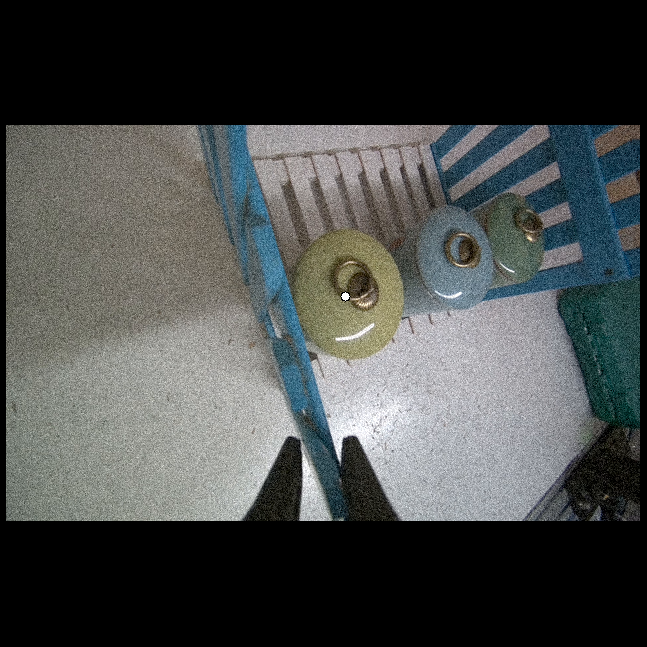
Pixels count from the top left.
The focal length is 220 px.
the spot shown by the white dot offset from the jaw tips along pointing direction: 57 millimeters
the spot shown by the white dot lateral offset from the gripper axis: 13 millimeters right
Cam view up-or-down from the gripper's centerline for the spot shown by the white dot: Up
